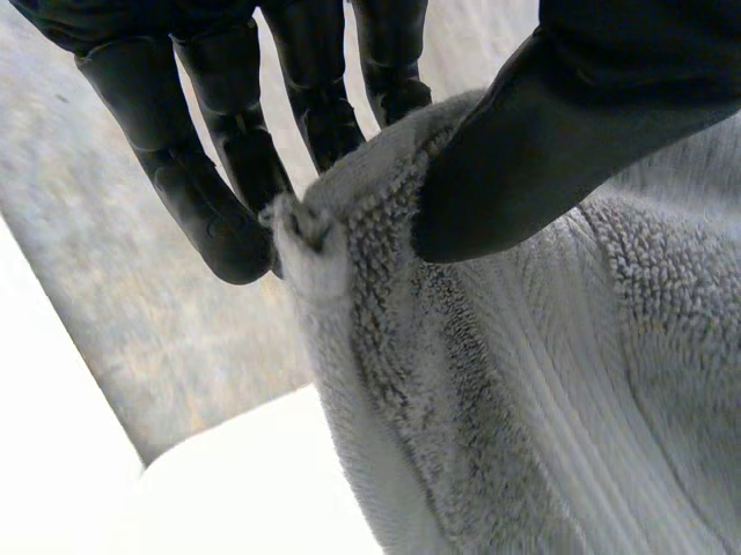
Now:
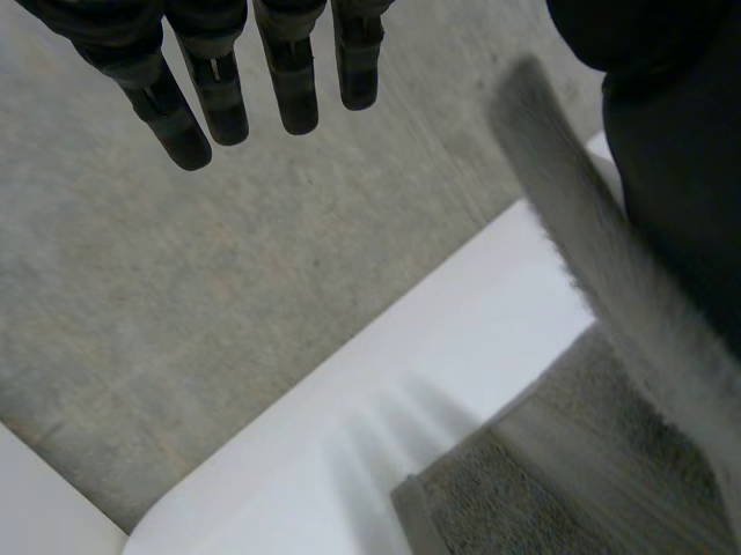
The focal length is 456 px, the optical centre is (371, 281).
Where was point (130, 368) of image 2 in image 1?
[183, 338]
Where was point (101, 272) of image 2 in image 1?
[183, 259]
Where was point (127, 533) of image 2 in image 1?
[145, 464]
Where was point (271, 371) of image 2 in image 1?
[289, 371]
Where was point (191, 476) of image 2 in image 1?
[205, 435]
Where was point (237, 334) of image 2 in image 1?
[272, 335]
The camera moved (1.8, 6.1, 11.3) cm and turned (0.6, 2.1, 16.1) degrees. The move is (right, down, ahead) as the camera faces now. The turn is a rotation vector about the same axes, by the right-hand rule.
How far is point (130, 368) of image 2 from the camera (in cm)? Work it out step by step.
Same point in image 1: (183, 338)
Lens distortion: small
Corrected for the turn = (183, 338) rotated by (-0.6, -2.1, -16.1) degrees = (187, 397)
Shift in x = 187 − 130 = 57 px
Pixels from centre = 187 − 371 = -184 px
Depth = (focal length × move right − pixels from centre × move ahead) ÷ shift = (456 × 1.8 − (-184) × 11.3) ÷ 57 = (820.8 − (-2079.2)) ÷ 57 = 2900 ÷ 57 = 50.9 cm
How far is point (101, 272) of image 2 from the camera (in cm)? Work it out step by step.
Same point in image 1: (183, 259)
Lens distortion: small
Corrected for the turn = (183, 259) rotated by (-0.6, -2.1, -16.1) degrees = (165, 320)
Shift in x = 165 − 101 = 64 px
Pixels from centre = 165 − 371 = -206 px
Depth = (focal length × move right − pixels from centre × move ahead) ÷ shift = (456 × 1.8 − (-206) × 11.3) ÷ 64 = (820.8 − (-2327.8)) ÷ 64 = 3148.6 ÷ 64 = 49.2 cm
